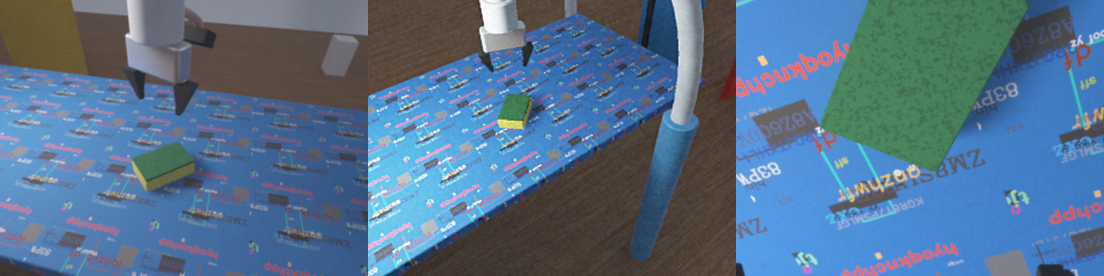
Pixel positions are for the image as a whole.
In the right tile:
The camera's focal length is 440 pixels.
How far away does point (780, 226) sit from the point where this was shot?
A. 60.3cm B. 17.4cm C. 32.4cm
C

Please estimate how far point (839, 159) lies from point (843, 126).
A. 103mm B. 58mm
B

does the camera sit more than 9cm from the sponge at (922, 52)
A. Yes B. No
A

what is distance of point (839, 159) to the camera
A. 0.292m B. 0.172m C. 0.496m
A

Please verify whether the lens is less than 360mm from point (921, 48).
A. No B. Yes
B

